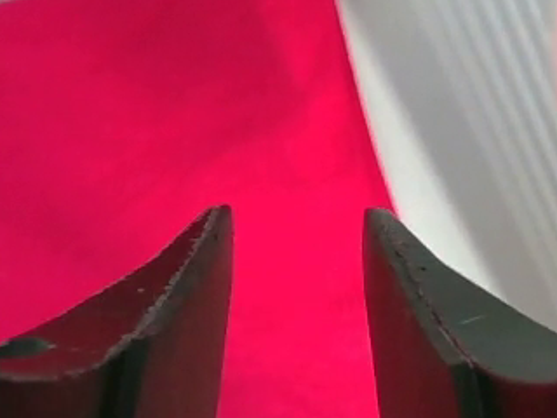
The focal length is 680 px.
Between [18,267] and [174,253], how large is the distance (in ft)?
0.384

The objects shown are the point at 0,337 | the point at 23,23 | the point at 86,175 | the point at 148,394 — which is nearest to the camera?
the point at 148,394

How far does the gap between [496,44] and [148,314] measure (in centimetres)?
14.2

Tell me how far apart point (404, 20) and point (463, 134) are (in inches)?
1.59

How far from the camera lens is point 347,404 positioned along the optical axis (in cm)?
24.9

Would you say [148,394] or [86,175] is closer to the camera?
[148,394]

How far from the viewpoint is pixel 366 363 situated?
0.240 meters

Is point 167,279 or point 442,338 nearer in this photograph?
point 442,338

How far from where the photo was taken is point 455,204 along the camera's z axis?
0.214m

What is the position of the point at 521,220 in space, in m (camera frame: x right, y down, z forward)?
(0.078, 0.004, 0.217)

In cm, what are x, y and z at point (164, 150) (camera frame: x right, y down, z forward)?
(-3.3, -1.7, 19.9)

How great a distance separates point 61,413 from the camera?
5.1 centimetres

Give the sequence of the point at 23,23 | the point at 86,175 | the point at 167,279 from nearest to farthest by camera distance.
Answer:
1. the point at 167,279
2. the point at 23,23
3. the point at 86,175

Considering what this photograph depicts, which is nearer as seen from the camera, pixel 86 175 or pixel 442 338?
pixel 442 338

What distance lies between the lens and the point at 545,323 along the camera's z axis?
0.238m

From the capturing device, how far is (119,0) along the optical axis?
0.177m

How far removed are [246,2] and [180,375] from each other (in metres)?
0.114

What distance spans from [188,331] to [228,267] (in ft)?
0.151

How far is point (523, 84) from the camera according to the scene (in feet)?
0.641

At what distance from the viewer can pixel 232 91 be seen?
0.191m

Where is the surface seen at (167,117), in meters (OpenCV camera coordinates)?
(-0.031, -0.026, 0.194)

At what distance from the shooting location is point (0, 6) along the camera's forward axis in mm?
177

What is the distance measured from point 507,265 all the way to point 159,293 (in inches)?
6.26
